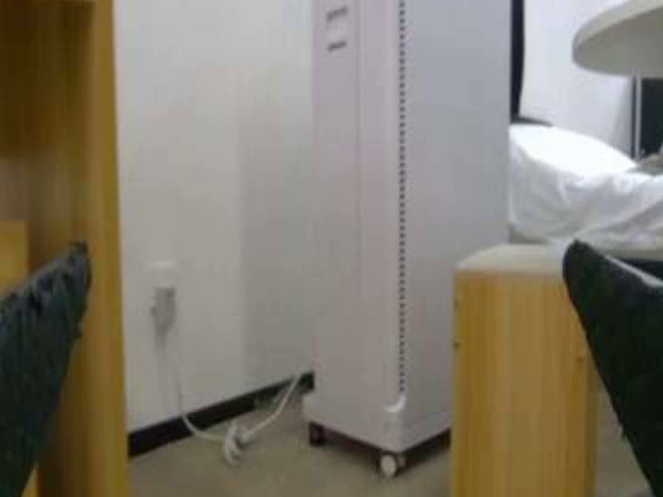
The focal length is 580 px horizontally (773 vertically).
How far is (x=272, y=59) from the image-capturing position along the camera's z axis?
1.803 metres

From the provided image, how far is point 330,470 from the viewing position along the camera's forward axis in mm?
1393

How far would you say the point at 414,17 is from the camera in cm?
132.3

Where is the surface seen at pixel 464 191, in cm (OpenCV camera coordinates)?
(33.2, -10.8, 149.7)

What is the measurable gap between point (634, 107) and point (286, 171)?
370.8 centimetres

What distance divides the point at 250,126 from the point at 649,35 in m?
1.059

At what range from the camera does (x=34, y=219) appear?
0.786 metres

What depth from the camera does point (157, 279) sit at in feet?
4.882

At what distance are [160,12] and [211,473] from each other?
35.39 inches

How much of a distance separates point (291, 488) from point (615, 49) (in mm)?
940

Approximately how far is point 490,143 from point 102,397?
1184mm

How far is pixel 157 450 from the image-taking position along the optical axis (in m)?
1.487

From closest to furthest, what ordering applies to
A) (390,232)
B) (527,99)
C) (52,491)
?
(52,491), (390,232), (527,99)

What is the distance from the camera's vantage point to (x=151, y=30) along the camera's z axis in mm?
1477

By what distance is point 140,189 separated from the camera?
1459 millimetres

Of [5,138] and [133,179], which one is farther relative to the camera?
[133,179]

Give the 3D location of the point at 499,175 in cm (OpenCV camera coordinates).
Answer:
(45.2, -14.8, 162.0)

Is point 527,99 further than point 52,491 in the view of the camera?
Yes

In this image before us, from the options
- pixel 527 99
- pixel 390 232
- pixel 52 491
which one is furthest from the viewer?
pixel 527 99

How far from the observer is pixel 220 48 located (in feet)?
5.415

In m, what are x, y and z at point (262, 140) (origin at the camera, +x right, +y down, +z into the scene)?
(-0.217, -0.247, 1.775)

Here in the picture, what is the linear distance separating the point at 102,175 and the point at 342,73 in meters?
0.817
